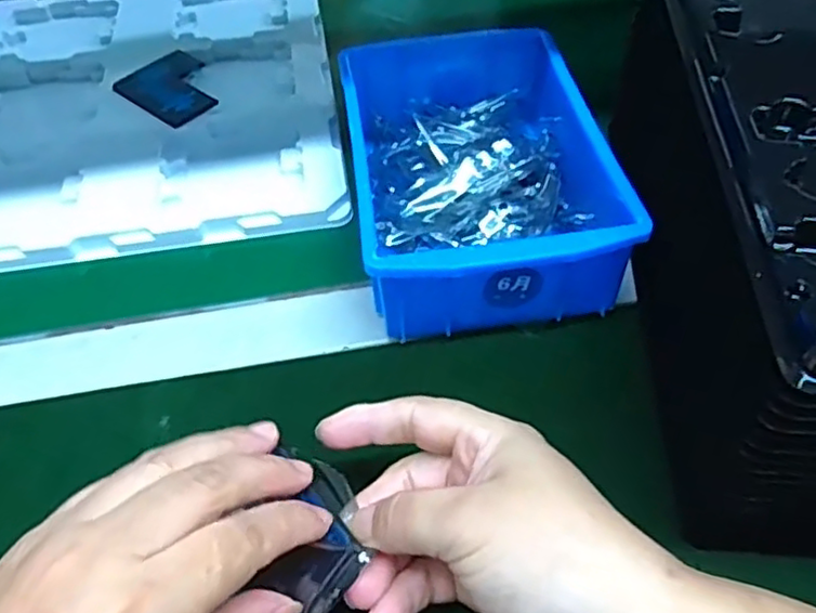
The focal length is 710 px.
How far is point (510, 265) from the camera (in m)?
0.37
